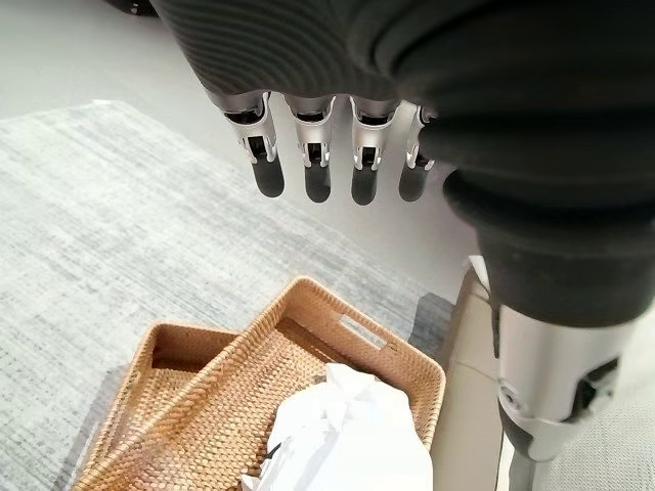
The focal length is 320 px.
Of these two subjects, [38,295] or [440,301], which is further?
[440,301]

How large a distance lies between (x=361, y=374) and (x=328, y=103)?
390mm

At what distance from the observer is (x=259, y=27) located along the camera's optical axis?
0.067 meters

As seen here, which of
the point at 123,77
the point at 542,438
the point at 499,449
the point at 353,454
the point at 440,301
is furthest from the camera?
the point at 123,77

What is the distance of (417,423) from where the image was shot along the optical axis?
428mm

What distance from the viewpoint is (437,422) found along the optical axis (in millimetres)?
426

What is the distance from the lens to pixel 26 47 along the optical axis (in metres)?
1.119

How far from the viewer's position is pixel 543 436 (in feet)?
0.243

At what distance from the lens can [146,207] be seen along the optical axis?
0.786 meters

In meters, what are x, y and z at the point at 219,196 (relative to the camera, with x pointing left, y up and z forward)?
(0.336, 0.194, 0.907)

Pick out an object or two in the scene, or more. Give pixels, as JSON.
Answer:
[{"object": "woven basket", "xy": [338, 327]}]

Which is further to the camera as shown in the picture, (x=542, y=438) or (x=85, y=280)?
(x=85, y=280)

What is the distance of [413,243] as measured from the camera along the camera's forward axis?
3.678 feet

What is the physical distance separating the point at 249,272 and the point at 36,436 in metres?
0.442

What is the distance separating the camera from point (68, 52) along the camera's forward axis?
119.3 cm

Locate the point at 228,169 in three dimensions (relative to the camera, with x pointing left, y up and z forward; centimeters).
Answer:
(34.8, 30.8, 102.1)

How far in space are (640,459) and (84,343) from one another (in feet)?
2.461

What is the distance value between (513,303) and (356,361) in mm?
478
